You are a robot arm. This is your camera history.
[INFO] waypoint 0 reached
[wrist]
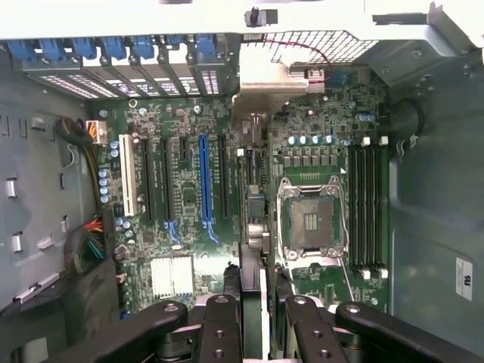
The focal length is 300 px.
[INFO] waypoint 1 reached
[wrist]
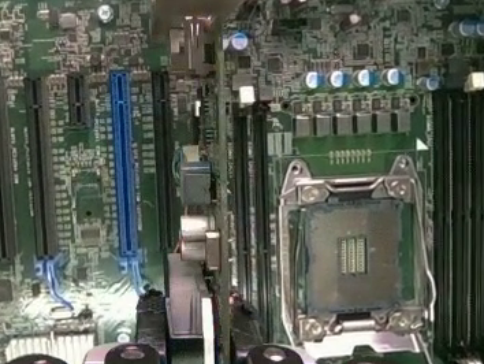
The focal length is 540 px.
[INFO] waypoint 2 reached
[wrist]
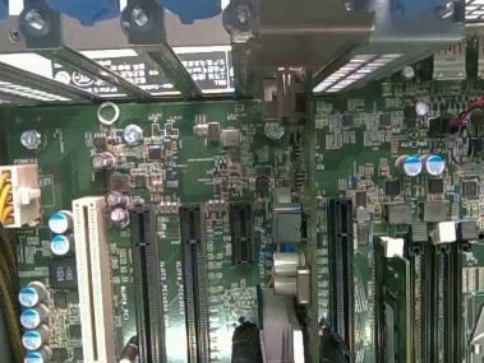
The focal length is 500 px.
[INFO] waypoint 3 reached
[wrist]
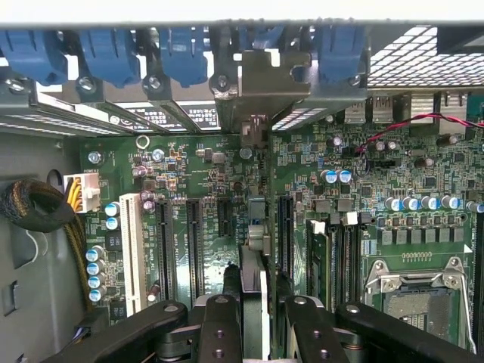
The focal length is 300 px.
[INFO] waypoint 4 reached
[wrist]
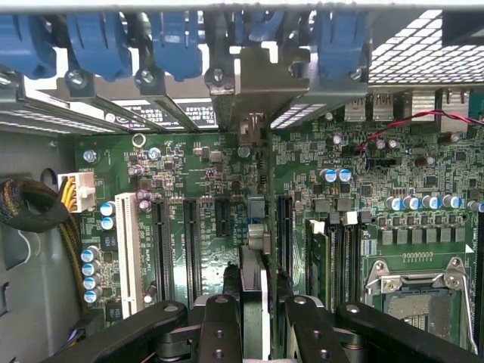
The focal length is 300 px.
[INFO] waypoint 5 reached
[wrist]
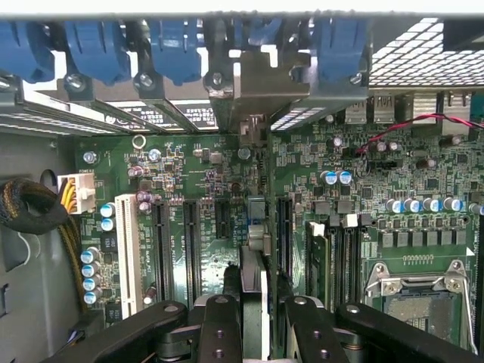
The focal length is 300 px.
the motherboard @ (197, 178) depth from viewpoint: 20 cm
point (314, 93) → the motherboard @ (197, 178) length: 12 cm
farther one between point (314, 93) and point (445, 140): point (445, 140)
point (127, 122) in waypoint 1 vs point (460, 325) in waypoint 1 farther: point (460, 325) in waypoint 1
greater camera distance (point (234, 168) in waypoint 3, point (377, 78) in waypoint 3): point (234, 168) in waypoint 3
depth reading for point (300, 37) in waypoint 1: 27 cm
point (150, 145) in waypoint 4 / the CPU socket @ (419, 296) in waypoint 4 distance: 21 cm
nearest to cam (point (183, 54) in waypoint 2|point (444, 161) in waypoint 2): point (183, 54) in waypoint 2
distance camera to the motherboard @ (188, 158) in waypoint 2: 21 cm
